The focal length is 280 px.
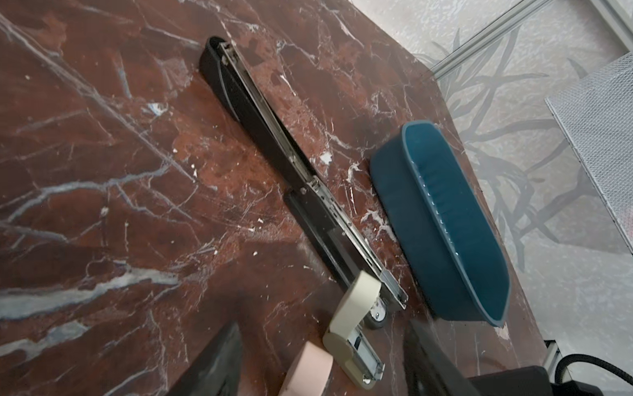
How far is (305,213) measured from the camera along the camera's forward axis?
0.253m

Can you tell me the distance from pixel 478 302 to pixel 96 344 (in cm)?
31.8

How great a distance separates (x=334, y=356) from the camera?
23.1 centimetres

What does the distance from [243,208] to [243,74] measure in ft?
0.354

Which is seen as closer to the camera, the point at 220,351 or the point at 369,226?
the point at 220,351

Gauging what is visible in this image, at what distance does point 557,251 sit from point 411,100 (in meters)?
0.481

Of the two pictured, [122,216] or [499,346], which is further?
[499,346]

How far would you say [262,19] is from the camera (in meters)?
0.326

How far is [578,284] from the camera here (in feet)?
2.031

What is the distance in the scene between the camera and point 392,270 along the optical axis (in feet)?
1.075

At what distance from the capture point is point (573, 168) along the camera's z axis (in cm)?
62.7

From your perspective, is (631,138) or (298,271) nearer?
(298,271)

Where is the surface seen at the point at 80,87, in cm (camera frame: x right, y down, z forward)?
(-15.0, -6.6, 17.4)

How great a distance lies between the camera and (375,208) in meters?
0.348

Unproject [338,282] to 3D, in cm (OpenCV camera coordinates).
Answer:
(2.1, 7.2, 26.3)

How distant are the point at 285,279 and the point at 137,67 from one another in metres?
0.188

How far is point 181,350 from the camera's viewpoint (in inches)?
6.57

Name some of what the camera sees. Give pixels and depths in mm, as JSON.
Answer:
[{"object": "bin", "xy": [410, 206], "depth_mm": 321}]
